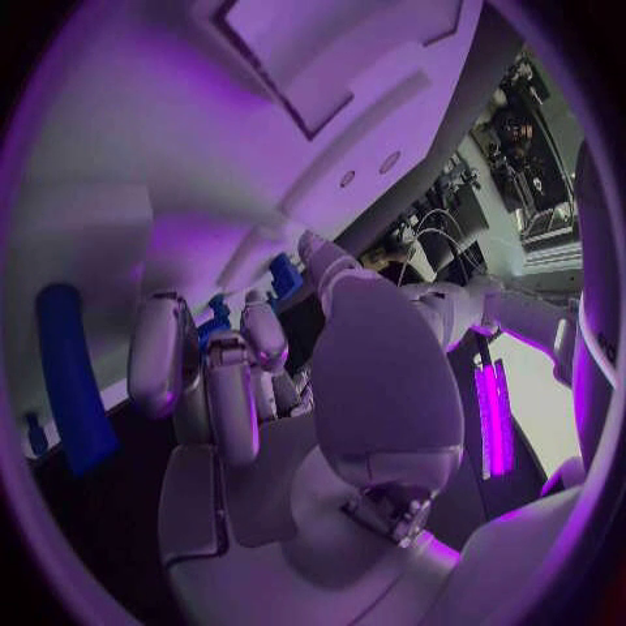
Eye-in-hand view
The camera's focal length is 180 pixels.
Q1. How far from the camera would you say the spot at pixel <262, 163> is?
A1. Relative to the camera, the spot at pixel <262, 163> sits at a depth of 2.6 in.

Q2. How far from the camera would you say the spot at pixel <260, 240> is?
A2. Relative to the camera, the spot at pixel <260, 240> sits at a depth of 4.2 in.

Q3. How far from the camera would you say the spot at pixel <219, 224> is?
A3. Relative to the camera, the spot at pixel <219, 224> sits at a depth of 3.1 in.

